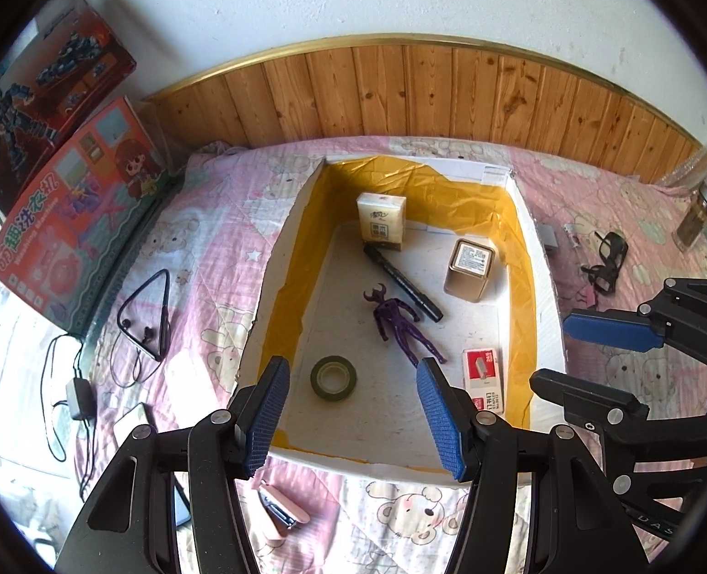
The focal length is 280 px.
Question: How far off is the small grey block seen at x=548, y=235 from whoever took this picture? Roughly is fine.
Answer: 33 centimetres.

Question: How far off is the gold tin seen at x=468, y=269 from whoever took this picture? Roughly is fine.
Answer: 28 centimetres.

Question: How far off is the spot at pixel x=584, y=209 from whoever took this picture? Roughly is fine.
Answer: 38 centimetres.

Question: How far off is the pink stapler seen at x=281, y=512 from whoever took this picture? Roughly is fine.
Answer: 20 centimetres.

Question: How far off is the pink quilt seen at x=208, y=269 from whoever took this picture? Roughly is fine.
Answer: 39 centimetres.

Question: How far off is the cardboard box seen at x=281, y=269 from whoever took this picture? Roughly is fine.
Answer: 25 centimetres.

